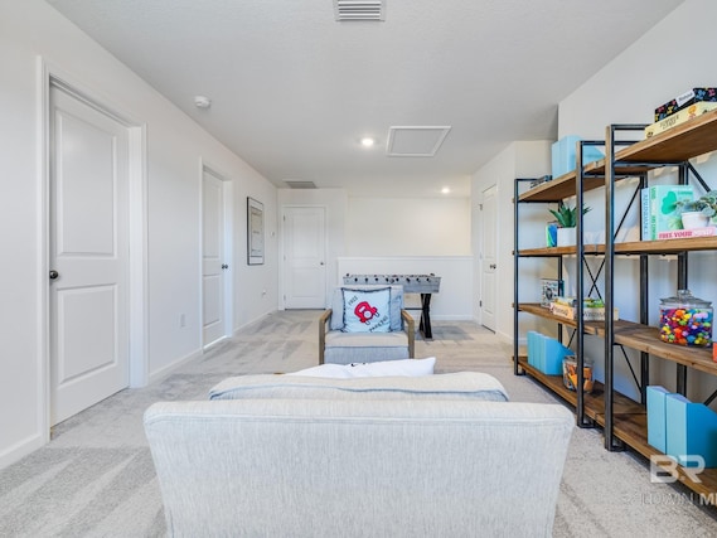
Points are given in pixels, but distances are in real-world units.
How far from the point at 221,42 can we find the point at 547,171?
11.3ft

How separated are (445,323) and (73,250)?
451 cm

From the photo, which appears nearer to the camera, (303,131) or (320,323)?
(320,323)

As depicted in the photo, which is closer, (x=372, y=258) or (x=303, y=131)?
(x=303, y=131)

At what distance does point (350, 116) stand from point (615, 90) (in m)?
2.07

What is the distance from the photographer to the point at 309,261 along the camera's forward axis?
6.69 meters

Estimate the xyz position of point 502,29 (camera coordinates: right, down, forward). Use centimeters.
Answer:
(85, -141, 205)

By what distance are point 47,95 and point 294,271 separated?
16.0ft

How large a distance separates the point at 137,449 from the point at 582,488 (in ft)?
6.98

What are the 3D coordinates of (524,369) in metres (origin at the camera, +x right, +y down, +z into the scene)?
(1.37, 0.83, 2.86)

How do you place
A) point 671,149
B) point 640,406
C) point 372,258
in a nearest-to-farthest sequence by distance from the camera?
point 671,149
point 640,406
point 372,258

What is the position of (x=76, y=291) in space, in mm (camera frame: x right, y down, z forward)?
(-1731, 140, 2255)

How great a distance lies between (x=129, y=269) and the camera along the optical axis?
2702 mm

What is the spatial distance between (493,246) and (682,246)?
3389mm

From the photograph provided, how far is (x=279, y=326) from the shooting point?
506cm

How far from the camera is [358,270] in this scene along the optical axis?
5919 mm

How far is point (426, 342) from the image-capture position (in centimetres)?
412

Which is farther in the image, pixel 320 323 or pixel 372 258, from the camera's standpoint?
pixel 372 258

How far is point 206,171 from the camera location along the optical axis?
13.0ft

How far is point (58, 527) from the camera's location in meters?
1.34

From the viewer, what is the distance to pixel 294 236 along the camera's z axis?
21.9 ft

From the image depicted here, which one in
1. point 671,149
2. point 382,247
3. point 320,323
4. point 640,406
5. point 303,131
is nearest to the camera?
point 671,149

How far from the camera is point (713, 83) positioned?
166cm
